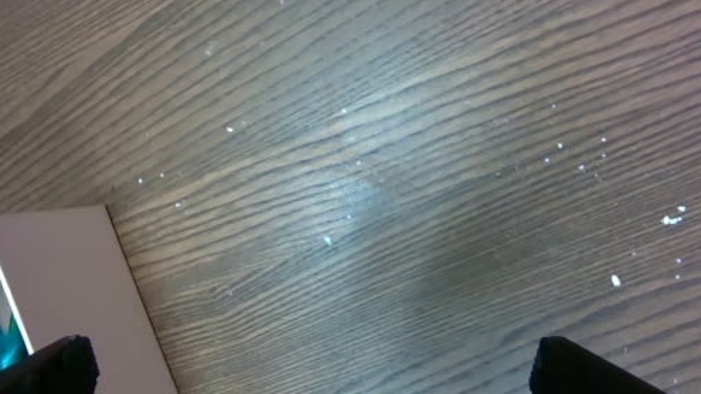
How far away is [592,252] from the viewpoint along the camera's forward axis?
0.283m

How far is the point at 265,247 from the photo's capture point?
0.307 meters

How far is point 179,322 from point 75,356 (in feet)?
0.815

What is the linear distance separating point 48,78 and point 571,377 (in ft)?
1.225

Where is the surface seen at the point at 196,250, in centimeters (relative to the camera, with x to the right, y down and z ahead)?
(-10.8, 3.7, 31.3)

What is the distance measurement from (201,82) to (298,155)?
0.277ft

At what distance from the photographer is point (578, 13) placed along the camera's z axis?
0.277 m

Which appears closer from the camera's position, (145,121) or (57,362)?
(57,362)

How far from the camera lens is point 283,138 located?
30.2 centimetres

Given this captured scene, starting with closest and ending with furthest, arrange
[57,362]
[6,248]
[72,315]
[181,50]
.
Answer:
[57,362] → [6,248] → [72,315] → [181,50]

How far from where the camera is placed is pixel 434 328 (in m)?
0.295

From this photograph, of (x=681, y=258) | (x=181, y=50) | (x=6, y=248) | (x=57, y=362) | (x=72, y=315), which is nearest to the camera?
(x=57, y=362)

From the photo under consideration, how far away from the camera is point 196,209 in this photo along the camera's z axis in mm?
311

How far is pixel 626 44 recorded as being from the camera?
275mm

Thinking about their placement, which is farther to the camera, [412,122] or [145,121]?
[145,121]

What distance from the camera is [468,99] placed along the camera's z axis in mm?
287

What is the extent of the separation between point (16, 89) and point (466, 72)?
326 millimetres

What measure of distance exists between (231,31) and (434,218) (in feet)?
0.596

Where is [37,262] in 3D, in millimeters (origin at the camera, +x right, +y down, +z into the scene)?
(-174, 37, 240)

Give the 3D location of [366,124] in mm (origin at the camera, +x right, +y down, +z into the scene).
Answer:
(9, -46, 295)

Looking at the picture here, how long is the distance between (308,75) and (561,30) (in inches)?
6.02

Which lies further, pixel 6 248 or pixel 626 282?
pixel 626 282

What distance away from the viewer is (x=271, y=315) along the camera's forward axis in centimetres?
30.8
